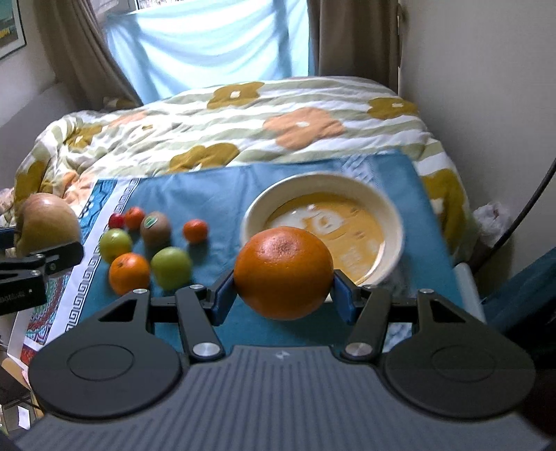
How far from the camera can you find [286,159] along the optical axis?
31.95 inches

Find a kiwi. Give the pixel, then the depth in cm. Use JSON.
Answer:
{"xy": [155, 229], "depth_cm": 34.2}

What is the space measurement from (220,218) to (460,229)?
613mm

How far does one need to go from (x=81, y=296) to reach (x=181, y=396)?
40.8cm

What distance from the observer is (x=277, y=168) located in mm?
459

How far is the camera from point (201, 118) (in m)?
1.068

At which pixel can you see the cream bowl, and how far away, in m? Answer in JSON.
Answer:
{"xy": [389, 212], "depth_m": 0.324}

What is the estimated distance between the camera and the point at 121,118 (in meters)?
1.142

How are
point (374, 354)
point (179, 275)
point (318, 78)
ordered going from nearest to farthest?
point (374, 354) < point (179, 275) < point (318, 78)

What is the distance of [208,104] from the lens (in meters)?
1.155

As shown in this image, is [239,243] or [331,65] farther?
[331,65]

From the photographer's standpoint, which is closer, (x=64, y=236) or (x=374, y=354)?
(x=374, y=354)

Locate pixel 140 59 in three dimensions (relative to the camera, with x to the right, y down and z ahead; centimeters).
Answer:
(-94.8, -104.4, 131.9)

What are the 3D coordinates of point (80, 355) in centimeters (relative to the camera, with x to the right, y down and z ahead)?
(-5.0, 3.5, 4.2)

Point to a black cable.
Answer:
(510, 229)

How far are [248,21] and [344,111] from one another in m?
0.913

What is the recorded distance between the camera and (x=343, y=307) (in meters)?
0.104

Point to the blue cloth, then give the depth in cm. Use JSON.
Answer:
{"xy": [215, 194], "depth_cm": 42.7}

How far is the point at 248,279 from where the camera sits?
0.396ft

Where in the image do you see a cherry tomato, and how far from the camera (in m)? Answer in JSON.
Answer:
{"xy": [116, 220], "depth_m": 0.384}

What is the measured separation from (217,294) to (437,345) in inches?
3.38

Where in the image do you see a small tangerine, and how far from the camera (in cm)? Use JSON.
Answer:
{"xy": [195, 230], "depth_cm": 34.4}

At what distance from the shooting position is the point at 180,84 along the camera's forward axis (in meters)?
1.494
